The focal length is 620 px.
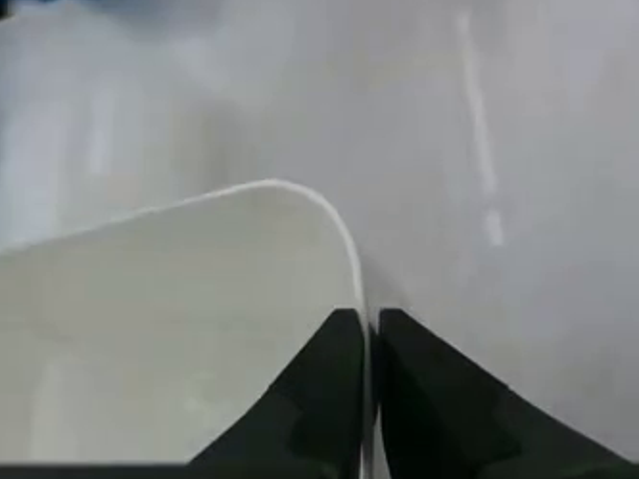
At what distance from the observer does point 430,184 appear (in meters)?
0.350

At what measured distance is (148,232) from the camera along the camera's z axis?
15.4 cm

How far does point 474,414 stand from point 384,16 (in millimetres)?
351

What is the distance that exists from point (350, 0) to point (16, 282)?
0.981ft

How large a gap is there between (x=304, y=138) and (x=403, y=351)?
32.0cm

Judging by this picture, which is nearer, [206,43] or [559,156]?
[559,156]

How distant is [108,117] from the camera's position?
1.596 feet

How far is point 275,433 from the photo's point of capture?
0.063 meters

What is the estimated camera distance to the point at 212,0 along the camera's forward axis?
1.489 feet

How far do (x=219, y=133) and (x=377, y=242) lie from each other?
0.476 ft

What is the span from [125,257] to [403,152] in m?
0.231

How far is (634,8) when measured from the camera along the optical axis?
1.023 ft

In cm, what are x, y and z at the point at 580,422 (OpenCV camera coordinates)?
(12.3, 8.6, 29.5)

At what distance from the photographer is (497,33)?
1.130 feet

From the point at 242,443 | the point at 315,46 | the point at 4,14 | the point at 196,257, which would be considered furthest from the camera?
the point at 4,14

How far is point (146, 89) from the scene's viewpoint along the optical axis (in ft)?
1.546

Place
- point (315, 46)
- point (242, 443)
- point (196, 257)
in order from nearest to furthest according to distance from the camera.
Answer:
1. point (242, 443)
2. point (196, 257)
3. point (315, 46)

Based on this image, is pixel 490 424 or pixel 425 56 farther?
pixel 425 56

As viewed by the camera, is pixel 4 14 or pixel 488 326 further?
pixel 4 14

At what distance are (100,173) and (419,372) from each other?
1.464 feet

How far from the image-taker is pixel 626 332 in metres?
0.291

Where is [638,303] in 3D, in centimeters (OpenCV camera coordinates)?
(14.8, 3.0, 29.1)

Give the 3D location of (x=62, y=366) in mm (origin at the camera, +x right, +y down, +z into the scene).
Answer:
(-74, 37, 178)
